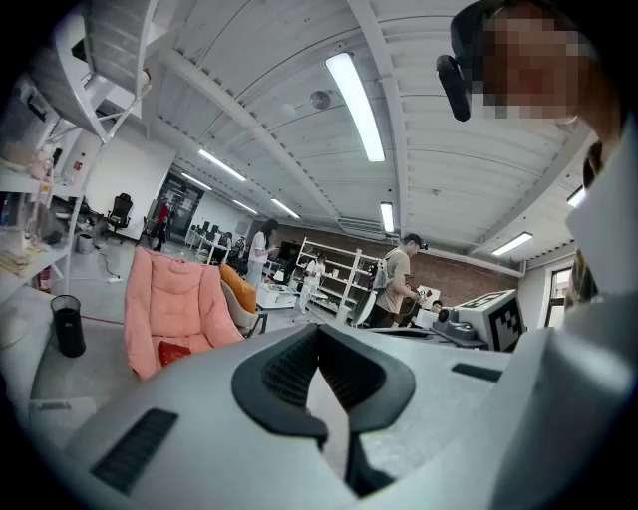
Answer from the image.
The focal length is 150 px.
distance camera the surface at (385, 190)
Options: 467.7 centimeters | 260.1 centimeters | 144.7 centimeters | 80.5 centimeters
260.1 centimeters
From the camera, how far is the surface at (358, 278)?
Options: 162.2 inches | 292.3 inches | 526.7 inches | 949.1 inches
162.2 inches
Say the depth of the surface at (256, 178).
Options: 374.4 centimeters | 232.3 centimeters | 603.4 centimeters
374.4 centimeters
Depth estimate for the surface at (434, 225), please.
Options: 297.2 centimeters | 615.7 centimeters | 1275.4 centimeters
297.2 centimeters
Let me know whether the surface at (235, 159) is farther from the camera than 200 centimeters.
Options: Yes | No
Yes
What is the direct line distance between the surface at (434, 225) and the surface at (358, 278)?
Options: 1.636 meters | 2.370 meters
2.370 meters
